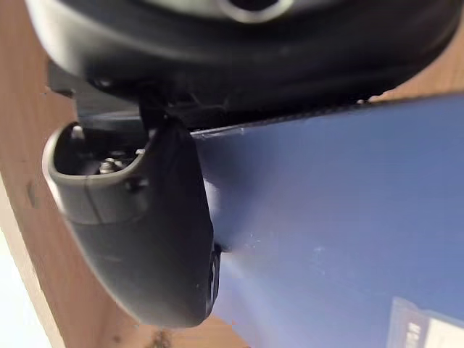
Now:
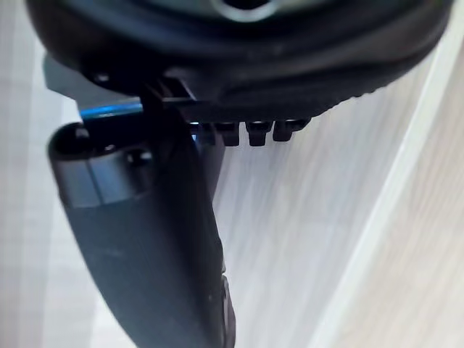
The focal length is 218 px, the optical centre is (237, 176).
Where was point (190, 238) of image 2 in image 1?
on the gripper
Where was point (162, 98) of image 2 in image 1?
on the gripper
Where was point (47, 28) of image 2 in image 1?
on the gripper
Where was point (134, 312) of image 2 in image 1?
on the gripper
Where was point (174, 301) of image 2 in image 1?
on the gripper
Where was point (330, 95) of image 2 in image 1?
on the gripper
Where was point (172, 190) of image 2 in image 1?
on the gripper
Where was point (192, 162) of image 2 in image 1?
on the gripper
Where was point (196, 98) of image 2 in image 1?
on the gripper
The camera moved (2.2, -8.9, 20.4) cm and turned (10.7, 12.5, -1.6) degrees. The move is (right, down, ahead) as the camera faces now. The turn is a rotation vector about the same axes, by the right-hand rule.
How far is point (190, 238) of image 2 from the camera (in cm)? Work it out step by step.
Match in image 1: it moves with the camera, so can't triangulate
Depth ≈ 6.2 cm
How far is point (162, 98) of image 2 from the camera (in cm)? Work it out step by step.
Match in image 1: it moves with the camera, so can't triangulate
Depth ≈ 5.8 cm
